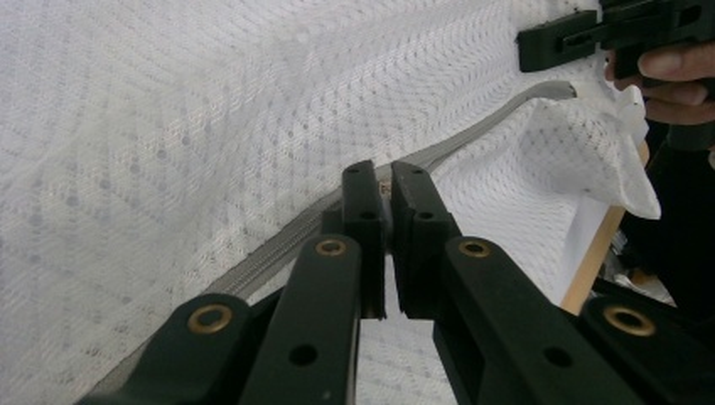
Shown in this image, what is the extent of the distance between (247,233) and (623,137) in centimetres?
18.4

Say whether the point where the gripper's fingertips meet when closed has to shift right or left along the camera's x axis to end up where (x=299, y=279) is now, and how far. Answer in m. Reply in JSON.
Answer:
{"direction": "left", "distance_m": 0.021}

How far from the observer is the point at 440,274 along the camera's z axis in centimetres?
8.4

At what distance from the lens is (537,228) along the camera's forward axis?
0.650ft

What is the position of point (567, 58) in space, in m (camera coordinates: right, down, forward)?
(0.118, -0.082, 0.205)

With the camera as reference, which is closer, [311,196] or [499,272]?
[499,272]

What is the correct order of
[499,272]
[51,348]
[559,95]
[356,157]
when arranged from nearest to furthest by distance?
[499,272] → [51,348] → [356,157] → [559,95]

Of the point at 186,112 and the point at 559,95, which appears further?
the point at 559,95

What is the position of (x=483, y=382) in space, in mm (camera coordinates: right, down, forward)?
(21, 29, 60)

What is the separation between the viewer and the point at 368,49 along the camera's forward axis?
6.63 inches

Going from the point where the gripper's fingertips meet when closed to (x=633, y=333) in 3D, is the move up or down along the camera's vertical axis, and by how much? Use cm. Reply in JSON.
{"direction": "down", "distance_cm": 1.9}

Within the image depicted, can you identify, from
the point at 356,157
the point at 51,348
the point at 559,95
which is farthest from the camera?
the point at 559,95

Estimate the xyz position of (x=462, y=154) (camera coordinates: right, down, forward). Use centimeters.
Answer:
(5.0, -2.3, 17.3)

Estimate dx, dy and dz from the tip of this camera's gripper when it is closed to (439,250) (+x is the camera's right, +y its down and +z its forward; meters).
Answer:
(0.009, 0.009, -0.028)

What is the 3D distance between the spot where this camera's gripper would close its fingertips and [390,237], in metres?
0.013

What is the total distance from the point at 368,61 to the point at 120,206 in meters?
0.116

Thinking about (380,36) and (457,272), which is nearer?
(457,272)

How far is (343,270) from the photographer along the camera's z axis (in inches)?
2.75

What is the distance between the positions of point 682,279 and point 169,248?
171.0cm

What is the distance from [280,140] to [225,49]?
1.75 inches

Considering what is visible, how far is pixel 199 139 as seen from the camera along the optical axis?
0.421 feet

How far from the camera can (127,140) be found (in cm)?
11.7

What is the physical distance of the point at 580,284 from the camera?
226 millimetres

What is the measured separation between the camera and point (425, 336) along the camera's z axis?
0.467ft

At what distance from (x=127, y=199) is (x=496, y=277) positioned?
0.106 meters

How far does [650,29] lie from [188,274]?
24.7 cm

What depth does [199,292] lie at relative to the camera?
4.19 inches
